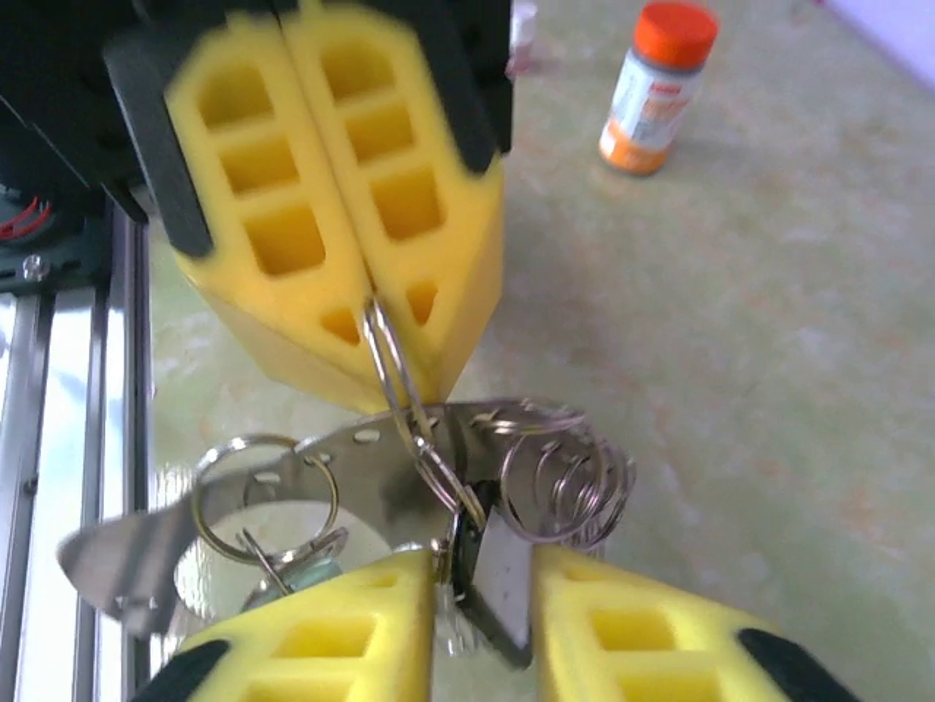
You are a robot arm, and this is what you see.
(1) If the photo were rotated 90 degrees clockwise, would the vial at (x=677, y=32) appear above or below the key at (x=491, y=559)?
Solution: Below.
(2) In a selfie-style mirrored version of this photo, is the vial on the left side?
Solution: Yes.
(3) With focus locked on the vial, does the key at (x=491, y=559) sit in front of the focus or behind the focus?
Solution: In front of the focus.
